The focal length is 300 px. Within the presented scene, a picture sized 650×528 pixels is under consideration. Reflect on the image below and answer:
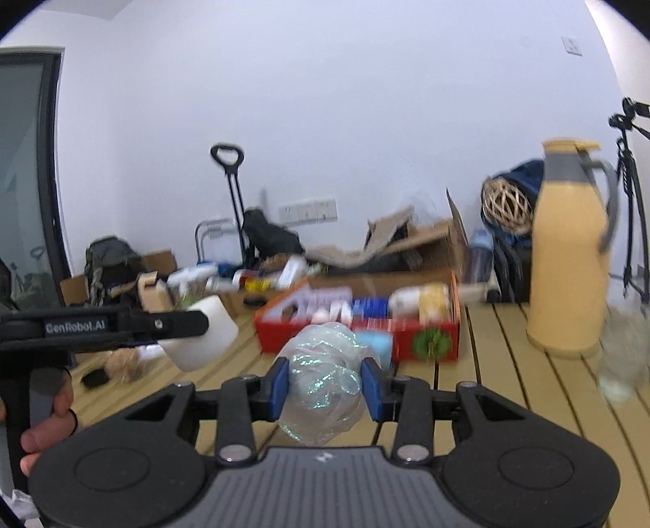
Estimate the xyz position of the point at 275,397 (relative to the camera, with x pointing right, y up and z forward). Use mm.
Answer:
(-17, -36, 100)

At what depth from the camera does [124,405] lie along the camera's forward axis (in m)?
0.391

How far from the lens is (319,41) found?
3.093 feet

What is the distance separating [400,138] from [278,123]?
0.515m

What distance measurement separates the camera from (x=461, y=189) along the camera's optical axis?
997 mm

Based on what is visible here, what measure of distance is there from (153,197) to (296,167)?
89.7cm

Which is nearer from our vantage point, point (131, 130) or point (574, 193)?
point (574, 193)

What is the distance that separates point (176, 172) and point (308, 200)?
775 millimetres

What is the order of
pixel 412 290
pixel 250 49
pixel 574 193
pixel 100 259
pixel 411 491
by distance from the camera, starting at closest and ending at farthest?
pixel 411 491 < pixel 574 193 < pixel 412 290 < pixel 250 49 < pixel 100 259

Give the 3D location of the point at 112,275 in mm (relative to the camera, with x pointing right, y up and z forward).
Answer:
(-1181, 102, 1372)

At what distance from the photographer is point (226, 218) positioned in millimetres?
1361

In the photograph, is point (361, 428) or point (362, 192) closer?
point (361, 428)

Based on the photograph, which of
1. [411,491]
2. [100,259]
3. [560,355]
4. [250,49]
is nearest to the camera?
[411,491]

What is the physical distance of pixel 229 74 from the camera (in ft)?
3.606

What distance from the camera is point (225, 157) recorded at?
1116mm

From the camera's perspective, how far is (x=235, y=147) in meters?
1.033

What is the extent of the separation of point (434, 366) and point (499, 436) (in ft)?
1.220

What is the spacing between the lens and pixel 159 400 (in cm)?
7.8

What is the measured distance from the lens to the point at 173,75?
1165 millimetres

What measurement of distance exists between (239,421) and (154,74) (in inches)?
77.34

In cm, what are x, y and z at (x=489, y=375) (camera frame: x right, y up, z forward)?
(21.9, -11.0, 35.2)

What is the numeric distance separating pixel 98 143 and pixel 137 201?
607 mm

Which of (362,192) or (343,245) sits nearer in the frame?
(362,192)
